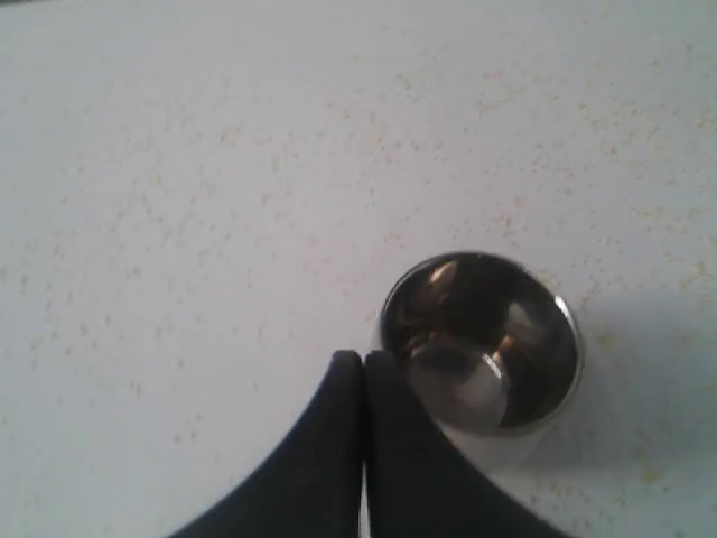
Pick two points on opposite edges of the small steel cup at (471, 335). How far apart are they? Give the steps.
Physical span: about 6.7 cm
Edge pixels: (408, 272), (554, 418)
Apparent span = sqrt((554 - 408)^2 + (418 - 272)^2) = 206 px
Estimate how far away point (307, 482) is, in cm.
7.0
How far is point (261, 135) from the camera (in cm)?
34.1
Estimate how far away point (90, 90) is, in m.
0.36
